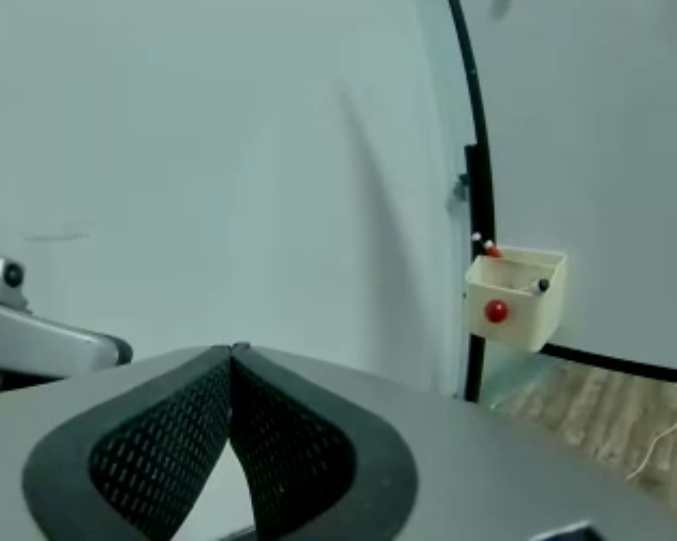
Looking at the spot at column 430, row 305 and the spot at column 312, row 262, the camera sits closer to the spot at column 312, row 262.
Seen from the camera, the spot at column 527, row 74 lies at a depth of 16.5 in.
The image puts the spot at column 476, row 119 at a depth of 19.8 in.
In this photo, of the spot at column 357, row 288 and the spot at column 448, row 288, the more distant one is the spot at column 448, row 288.
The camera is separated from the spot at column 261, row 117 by 28.7 in.
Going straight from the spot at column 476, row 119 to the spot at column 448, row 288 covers 38.6 in.
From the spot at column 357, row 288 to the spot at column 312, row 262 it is 7.9 in.
